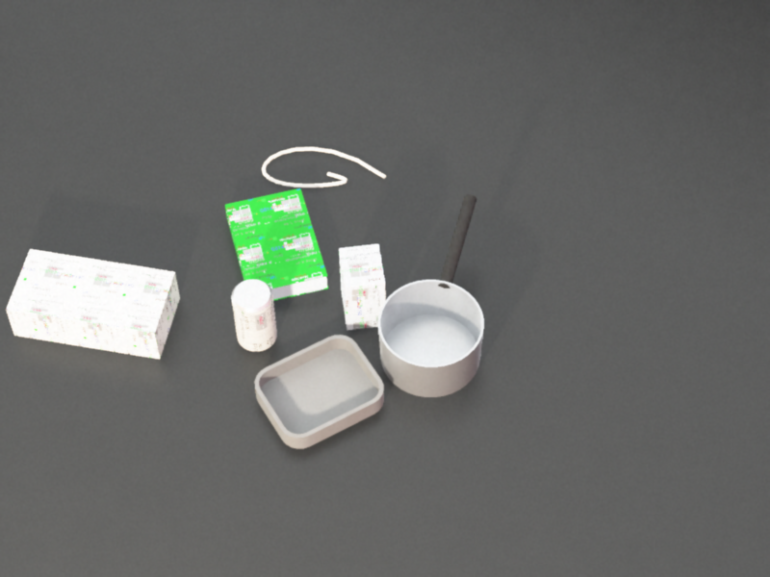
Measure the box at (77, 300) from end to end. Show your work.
Actual size ≈ 26.5 cm
Endpoints: (13, 290), (173, 316)
Apparent size = √((173 - 13)² + (316 - 290)²) = 162 px
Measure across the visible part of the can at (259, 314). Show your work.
Actual size ≈ 6.2 cm
Endpoints: (235, 318), (273, 312)
Apparent size = √((273 - 235)² + (318 - 312)²) = 38 px
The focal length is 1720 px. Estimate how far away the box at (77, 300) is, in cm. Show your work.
Depth = focal length · actual size / apparent size = 1720 · 26.5 / 162 = 281.4 cm
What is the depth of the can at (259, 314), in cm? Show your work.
Depth = focal length · actual size / apparent size = 1720 · 6.2 / 38 = 280.6 cm
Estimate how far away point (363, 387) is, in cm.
280.7
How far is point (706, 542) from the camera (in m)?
2.640
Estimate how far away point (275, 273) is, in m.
2.901
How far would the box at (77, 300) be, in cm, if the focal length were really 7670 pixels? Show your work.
Depth = focal length · actual size / apparent size = 7670 · 26.5 / 162 = 1254.7 cm
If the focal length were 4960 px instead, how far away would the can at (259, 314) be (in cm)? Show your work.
Depth = focal length · actual size / apparent size = 4960 · 6.2 / 38 = 809.3 cm
